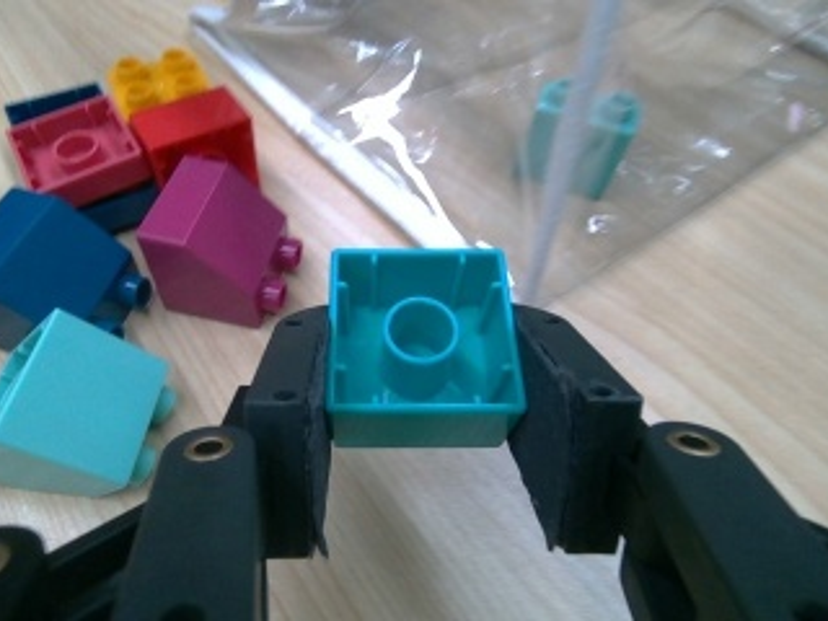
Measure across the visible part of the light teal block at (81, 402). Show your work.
Physical size ≈ 3.8 cm
Edge pixels: (37, 490), (115, 335)
Size in pixels = √((115 - 37)² + (490 - 335)²) = 174 px
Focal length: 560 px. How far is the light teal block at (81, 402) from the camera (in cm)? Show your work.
Distance from the camera = focal length · physical size / size in pixels = 560 · 3.8 / 174 = 12.2 cm
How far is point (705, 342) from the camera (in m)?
0.167
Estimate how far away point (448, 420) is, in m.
0.089
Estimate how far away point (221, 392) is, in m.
0.148
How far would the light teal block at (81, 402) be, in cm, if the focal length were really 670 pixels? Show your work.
Distance from the camera = focal length · physical size / size in pixels = 670 · 3.8 / 174 = 14.6 cm
